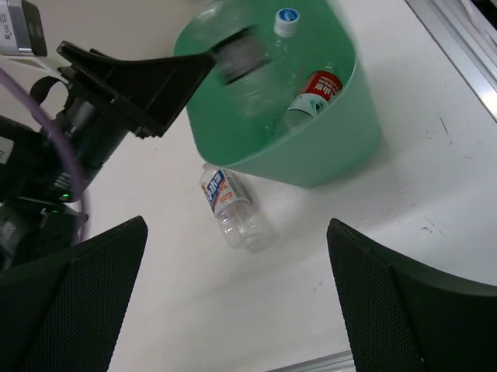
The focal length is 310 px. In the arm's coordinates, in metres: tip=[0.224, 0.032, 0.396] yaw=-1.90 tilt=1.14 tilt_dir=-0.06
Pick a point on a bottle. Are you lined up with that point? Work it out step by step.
Bottle: at (245, 229)
Spot straight below the gripper: (367, 239)
Gap right in the picture ≈ -0.202 m
Gap up in the picture ≈ 0.019 m
Picture right, in the arm's axes = (cos(yaw), sin(yaw)) = (cos(-1.90), sin(-1.90)) = (-0.323, -0.946)
Picture up, in the arm's axes = (-sin(yaw), cos(yaw)) = (0.946, -0.323)
Move = gap right × picture right + gap up × picture up = -0.202 × (-0.323, -0.946) + 0.019 × (0.946, -0.323) = (0.083, 0.185) m
New position = tip + move = (0.224, 0.032) + (0.083, 0.185) = (0.307, 0.217) m
Distance to move = √(0.083² + 0.185²) = 0.203 m
Lined up (within 0.02 m)? 0.203 ≥ 0.02, so no
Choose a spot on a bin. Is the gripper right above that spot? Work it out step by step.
Bin: at (340, 139)
Spot straight below the gripper: (367, 239)
Gap right in the picture ≈ 0.001 m
Gap up in the picture ≈ 0.114 m
Picture right, in the arm's axes = (cos(yaw), sin(yaw)) = (cos(-1.90), sin(-1.90)) = (-0.323, -0.946)
Picture up, in the arm's axes = (-sin(yaw), cos(yaw)) = (0.946, -0.323)
Move = gap right × picture right + gap up × picture up = 0.001 × (-0.323, -0.946) + 0.114 × (0.946, -0.323) = (0.108, -0.038) m
New position = tip + move = (0.224, 0.032) + (0.108, -0.038) = (0.332, -0.006) m
Distance to move = √(0.108² + (-0.038)²) = 0.114 m
Lined up (within 0.02 m)? 0.114 ≥ 0.02, so no
